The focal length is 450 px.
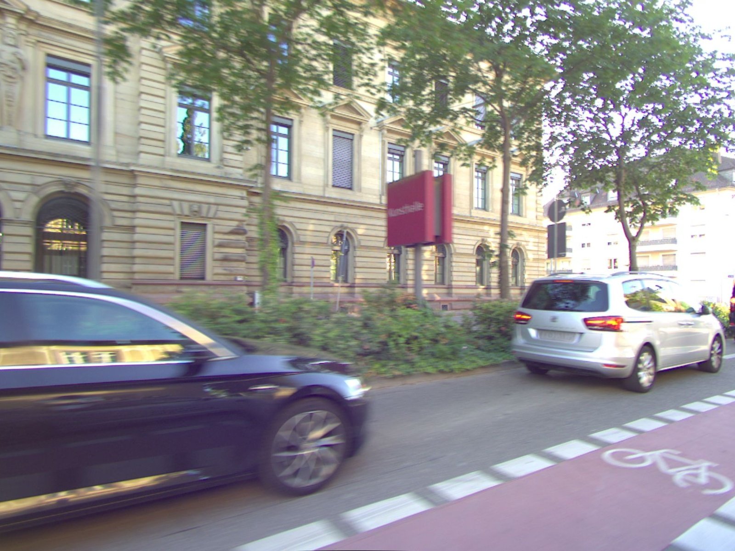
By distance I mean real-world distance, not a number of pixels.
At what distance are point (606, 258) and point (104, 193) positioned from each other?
2169 inches

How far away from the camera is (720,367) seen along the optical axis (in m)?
8.63

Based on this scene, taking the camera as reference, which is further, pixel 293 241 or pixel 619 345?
pixel 293 241

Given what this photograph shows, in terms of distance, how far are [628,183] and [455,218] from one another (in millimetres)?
12831

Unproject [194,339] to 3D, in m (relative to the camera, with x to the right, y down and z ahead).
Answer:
(-1.09, 0.38, 2.80)

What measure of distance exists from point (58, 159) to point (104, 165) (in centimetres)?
138

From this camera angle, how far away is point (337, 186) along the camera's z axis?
73.4ft

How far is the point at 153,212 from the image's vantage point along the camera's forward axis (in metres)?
16.6

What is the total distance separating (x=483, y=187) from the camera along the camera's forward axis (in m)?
29.2

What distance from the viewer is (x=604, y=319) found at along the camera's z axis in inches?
252

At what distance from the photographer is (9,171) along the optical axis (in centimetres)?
1431

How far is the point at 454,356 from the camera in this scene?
7919mm

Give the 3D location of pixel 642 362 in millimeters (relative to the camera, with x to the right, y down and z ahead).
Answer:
(4076, 1237, 6794)

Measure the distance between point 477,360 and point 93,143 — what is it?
672cm

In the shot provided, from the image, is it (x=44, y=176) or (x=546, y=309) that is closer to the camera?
(x=546, y=309)

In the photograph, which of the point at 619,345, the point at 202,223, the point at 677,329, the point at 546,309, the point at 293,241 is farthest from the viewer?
the point at 293,241

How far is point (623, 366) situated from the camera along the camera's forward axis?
257 inches

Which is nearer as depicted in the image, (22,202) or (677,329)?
(677,329)

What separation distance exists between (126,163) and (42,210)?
4935 mm

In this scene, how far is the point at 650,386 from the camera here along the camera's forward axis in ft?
22.8

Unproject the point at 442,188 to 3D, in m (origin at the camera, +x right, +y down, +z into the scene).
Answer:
(1.42, -1.58, 8.58)

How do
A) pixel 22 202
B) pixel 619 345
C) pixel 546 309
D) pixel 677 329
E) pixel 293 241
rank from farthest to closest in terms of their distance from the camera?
pixel 293 241 > pixel 22 202 > pixel 677 329 > pixel 546 309 > pixel 619 345

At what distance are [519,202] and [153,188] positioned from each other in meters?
23.5
